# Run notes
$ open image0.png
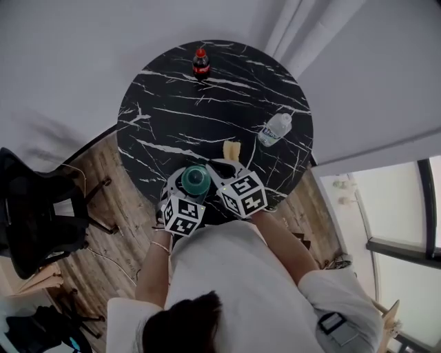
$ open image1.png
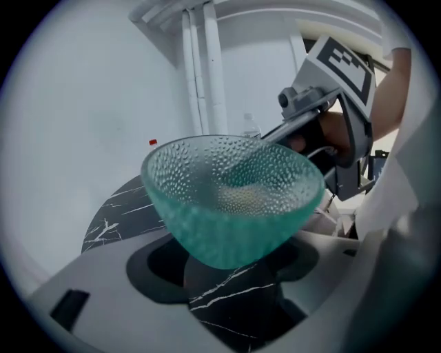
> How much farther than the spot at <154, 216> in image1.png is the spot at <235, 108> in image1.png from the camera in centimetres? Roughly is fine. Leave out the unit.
51
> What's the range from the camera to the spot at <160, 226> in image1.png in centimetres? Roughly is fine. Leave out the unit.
19
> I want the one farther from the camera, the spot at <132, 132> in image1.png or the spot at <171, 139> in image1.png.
spot at <171, 139> in image1.png
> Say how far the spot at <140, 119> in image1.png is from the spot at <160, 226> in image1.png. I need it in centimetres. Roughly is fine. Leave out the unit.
76
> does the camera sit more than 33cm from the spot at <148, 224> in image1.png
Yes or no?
No
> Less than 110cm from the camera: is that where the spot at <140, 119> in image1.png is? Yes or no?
Yes
